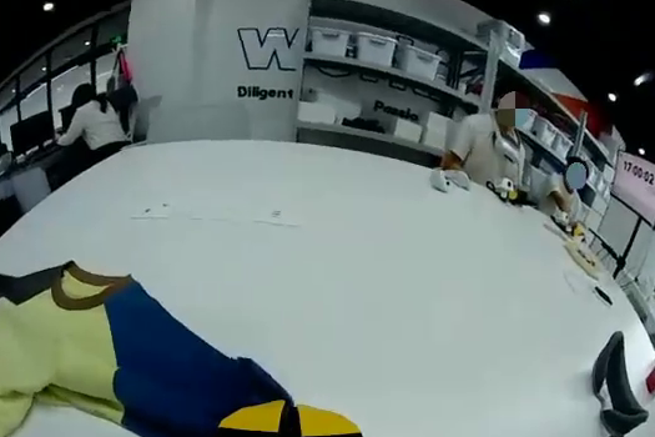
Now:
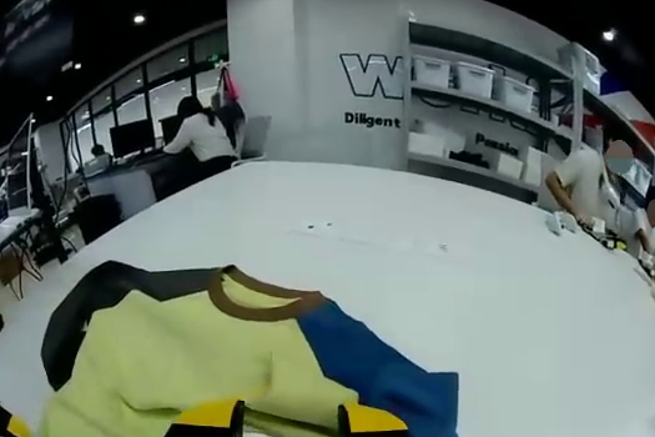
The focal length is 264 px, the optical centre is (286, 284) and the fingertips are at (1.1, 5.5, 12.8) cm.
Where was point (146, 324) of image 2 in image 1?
[5, 325]
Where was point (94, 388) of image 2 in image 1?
out of view
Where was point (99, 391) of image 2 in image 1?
out of view
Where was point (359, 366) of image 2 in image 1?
[143, 341]
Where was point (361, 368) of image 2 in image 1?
[144, 343]
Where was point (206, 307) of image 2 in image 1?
[48, 304]
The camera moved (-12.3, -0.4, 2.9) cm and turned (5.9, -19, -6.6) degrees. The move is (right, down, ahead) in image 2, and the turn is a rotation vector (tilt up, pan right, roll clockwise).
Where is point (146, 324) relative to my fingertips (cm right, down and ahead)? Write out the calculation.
Match in image 1: (5, 325)
Lens distortion: too large to triangulate
Depth by eye ≈ 23.6 cm
Right of the camera ≈ -14.1 cm
Down from the camera ≈ 4.0 cm
From the fingertips = (right, down, depth) - fingertips = (-14.1, 4.0, 23.6) - (1.1, 5.5, 12.8) = (-15.2, -1.5, 10.8) cm
If I closed now, would that point be between the fingertips? no
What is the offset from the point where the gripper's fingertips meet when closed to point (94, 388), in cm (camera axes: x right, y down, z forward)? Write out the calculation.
Match in image 1: out of view, so can't triangulate
Depth by eye ≈ 17.4 cm
Right of the camera ≈ -17.1 cm
Down from the camera ≈ 9.3 cm
From the fingertips = (right, down, depth) - fingertips = (-17.1, 9.3, 17.4) - (1.1, 5.5, 12.8) = (-18.2, 3.8, 4.6) cm
If I closed now, would that point be between the fingertips? no
